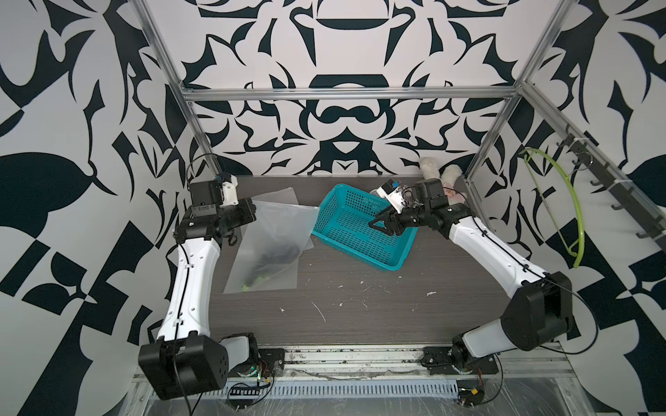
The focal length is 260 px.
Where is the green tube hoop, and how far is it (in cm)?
(532, 150), 84.7 cm
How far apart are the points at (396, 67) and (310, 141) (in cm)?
43.6
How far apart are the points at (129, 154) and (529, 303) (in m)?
0.970
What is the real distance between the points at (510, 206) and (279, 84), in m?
0.963
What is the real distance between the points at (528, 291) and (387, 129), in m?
0.799
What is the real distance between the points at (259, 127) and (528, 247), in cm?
108.7
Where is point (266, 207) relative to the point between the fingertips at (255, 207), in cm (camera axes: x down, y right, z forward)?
-0.1, 2.8, 1.6
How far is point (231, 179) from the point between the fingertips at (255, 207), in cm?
11.9
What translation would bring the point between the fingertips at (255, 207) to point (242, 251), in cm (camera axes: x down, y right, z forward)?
13.5, -4.6, 1.9
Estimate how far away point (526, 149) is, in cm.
91.0
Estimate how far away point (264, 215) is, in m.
0.821
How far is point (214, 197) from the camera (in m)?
0.587
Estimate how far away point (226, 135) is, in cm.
109.0
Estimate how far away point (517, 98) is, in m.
0.943
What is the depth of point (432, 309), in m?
0.867
